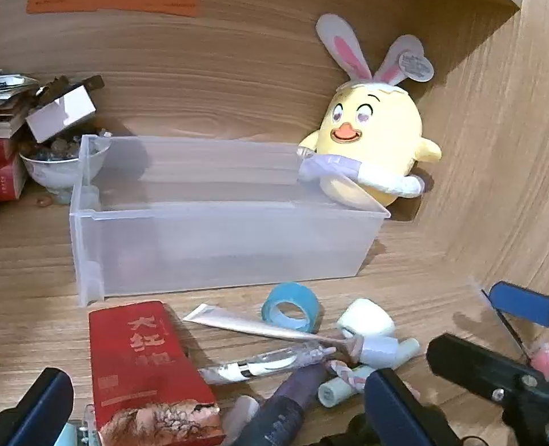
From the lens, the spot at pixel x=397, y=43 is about 46.0 centimetres away.
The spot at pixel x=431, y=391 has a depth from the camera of 23.0 centimetres.
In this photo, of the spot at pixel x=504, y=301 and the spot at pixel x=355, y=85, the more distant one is the spot at pixel x=355, y=85.
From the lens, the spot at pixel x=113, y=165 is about 33.2 centimetres away.
